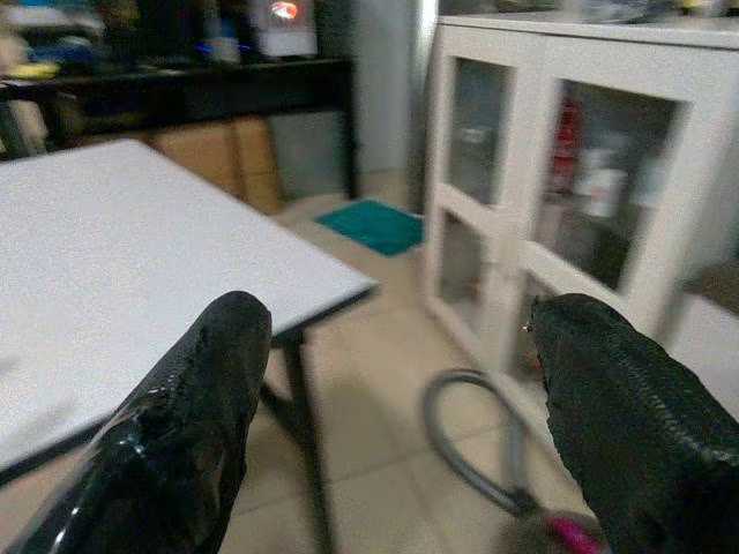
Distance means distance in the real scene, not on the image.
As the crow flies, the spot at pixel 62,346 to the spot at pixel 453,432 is 875 mm.
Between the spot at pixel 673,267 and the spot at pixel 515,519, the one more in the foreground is the spot at pixel 673,267.
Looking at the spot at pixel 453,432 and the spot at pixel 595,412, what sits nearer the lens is the spot at pixel 595,412.
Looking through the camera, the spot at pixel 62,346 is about 357 mm away.
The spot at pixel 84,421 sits 295 mm from the camera.
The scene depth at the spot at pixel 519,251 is 925 mm.
